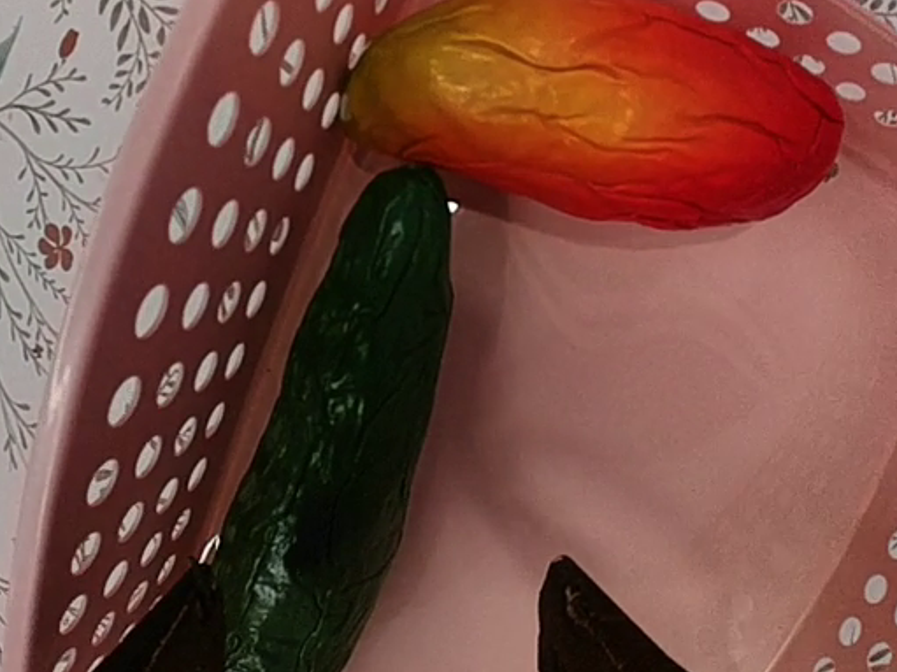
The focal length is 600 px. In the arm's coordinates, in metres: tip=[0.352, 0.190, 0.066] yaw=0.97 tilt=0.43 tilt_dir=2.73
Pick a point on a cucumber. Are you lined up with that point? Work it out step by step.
Cucumber: at (311, 532)
Where the gripper would land: (389, 530)
Gap right in the picture ≈ -0.014 m
Gap up in the picture ≈ 0.003 m
Picture right, in the arm's axes = (cos(yaw), sin(yaw)) = (cos(0.97), sin(0.97)) = (0.565, 0.825)
Picture up, in the arm's axes = (-sin(yaw), cos(yaw)) = (-0.825, 0.565)
Move = gap right · picture right + gap up · picture up = -0.014 · (0.565, 0.825) + 0.003 · (-0.825, 0.565) = (-0.010, -0.010) m
Target = tip + move = (0.352, 0.190) + (-0.010, -0.010) = (0.342, 0.180) m
Distance to move = √((-0.010)² + (-0.010)²) = 0.014 m
Lined up (within 0.02 m)? 0.014 < 0.02, so yes
